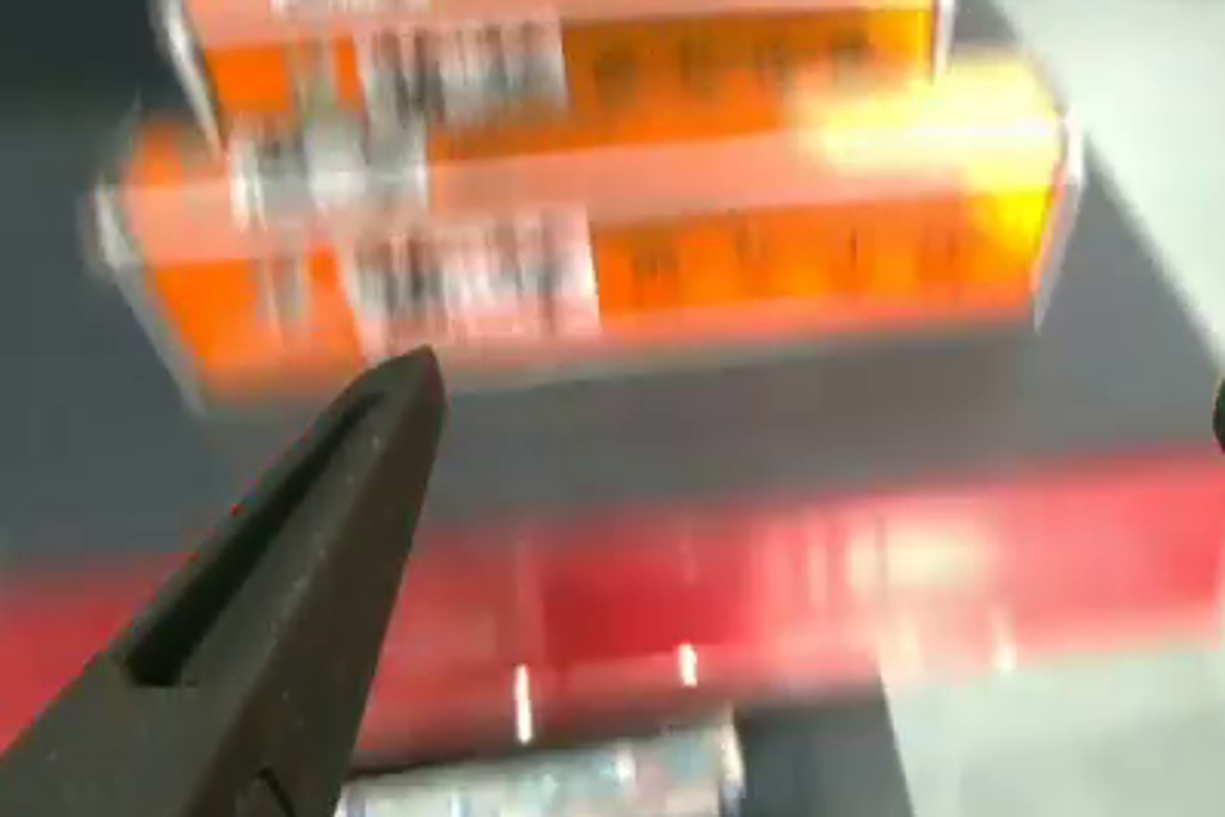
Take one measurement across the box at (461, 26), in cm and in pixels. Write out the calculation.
Physical size ≈ 19.2 cm
Edges: (161, 34), (947, 14)
Apparent size = √((947 − 161)² + (34 − 14)²) = 786 px
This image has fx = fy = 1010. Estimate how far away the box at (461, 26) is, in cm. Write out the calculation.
Distance = focal length × physical size / apparent size = 1010 × 19.2 / 786 = 24.7 cm
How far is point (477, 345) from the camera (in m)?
0.23
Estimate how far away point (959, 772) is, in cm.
131.6
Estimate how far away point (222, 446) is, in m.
0.21
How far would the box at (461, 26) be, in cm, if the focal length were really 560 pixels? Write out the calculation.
Distance = focal length × physical size / apparent size = 560 × 19.2 / 786 = 13.7 cm
